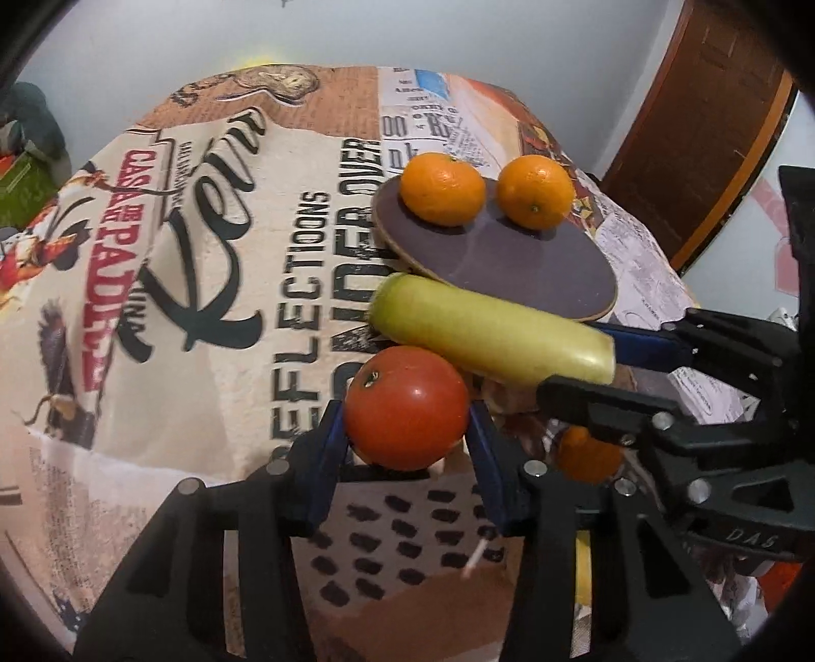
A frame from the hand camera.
Q: Which way along the image's horizontal axis does the newspaper-print cloth at <185, 300> need to go to meet the tomato at <406, 412>? Reply with left or right.
A: right
Q: Is a gripper opening of 6 centimeters too small to fit around the tomato at <406, 412>?
A: no
Q: Which direction, right or left, would a robot push the newspaper-print cloth at <185, 300> to get it to the orange at <442, 189>?
A: right
Q: which way does the dark round plate at <559, 272> need to move to get to the tomato at <406, 412>? left or right?
A: left
Q: is the orange at <442, 189> closer to the camera than the tomato at <406, 412> or farther? one word please
A: farther
